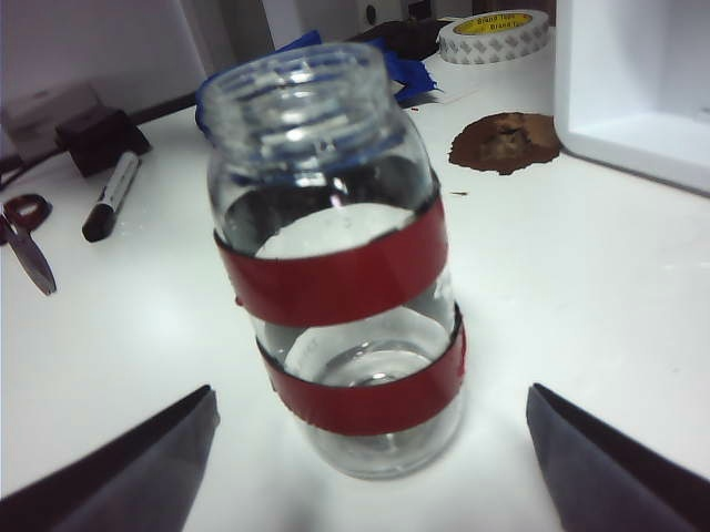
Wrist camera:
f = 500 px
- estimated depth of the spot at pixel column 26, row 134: 2.97 metres.
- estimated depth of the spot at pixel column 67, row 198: 0.44 metres.
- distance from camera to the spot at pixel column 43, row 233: 0.39 metres.
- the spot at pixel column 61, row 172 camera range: 0.50 metres.
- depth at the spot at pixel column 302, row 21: 1.89 metres.
